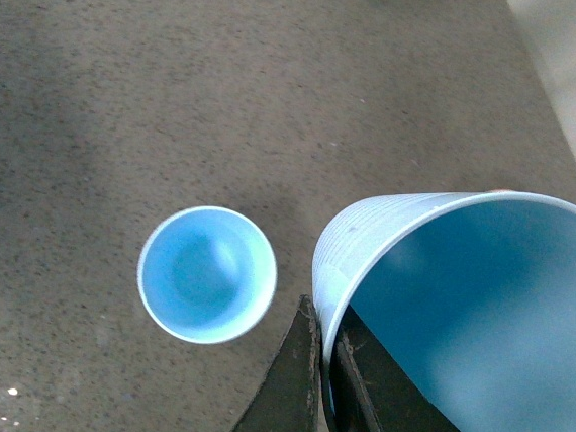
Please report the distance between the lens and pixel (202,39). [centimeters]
32.6 cm
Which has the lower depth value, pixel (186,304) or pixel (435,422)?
Pixel (435,422)
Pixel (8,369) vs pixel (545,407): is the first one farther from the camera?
Yes
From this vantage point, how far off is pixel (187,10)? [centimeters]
32.6 cm
